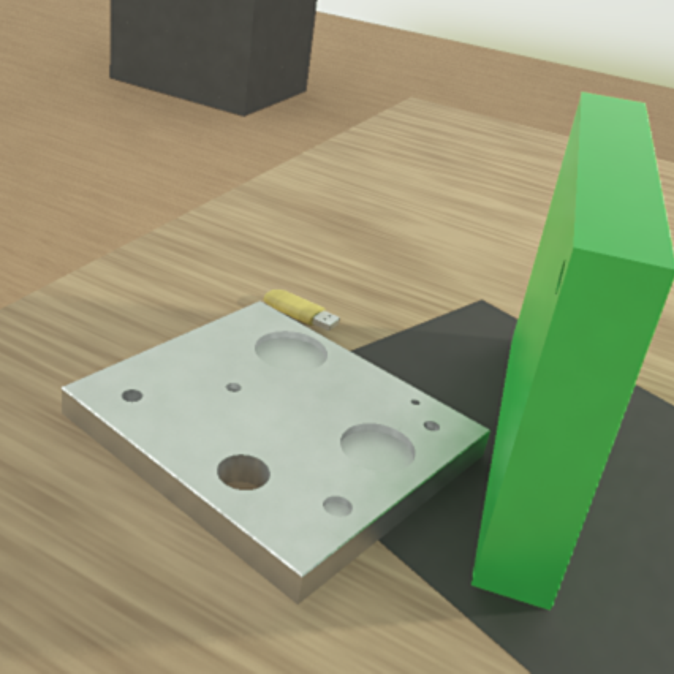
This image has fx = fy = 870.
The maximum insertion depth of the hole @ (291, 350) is 0.2 inches.
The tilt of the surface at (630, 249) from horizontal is 0 degrees.
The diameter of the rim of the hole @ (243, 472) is 0.9 inches.
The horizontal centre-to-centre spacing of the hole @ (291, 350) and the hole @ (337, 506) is 4.7 inches.
